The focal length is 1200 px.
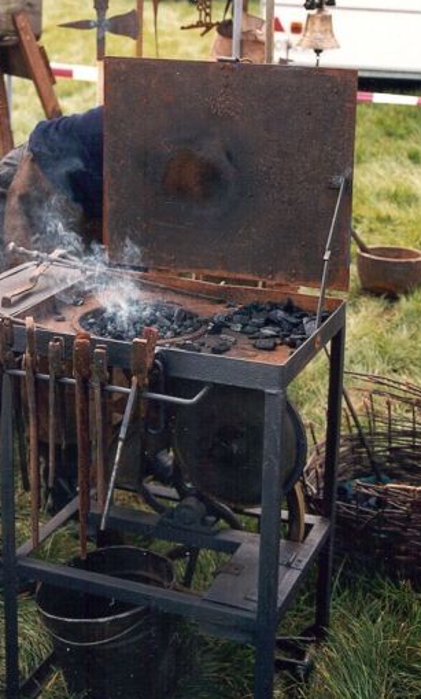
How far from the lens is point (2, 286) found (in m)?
3.33

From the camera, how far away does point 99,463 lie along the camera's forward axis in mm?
2968

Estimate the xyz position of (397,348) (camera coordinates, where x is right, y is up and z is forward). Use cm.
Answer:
(86, 1, 557)

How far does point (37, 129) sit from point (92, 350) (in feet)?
4.51

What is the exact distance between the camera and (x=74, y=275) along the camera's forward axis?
3486 millimetres

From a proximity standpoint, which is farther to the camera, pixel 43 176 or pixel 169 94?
pixel 43 176

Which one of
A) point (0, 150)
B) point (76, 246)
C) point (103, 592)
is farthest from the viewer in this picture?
point (0, 150)

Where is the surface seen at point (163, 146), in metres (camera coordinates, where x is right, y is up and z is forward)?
(-0.13, 0.59, 3.42)

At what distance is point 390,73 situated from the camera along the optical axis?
10209 millimetres

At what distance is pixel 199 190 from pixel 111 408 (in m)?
0.73

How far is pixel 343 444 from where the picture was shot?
439cm

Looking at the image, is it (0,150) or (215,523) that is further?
(0,150)

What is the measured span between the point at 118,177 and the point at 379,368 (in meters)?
2.21

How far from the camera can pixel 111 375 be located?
356cm

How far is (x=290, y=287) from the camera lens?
13.2ft

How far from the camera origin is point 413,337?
5738 mm

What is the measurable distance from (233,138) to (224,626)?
4.30ft

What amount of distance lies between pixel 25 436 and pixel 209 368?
58.6 inches

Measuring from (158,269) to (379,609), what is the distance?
1.24m

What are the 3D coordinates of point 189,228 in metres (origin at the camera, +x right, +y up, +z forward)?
(-0.06, 0.35, 3.47)

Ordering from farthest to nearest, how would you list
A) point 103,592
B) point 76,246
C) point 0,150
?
1. point 0,150
2. point 76,246
3. point 103,592

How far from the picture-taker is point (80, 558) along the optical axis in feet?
11.3

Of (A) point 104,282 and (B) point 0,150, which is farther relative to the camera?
(B) point 0,150
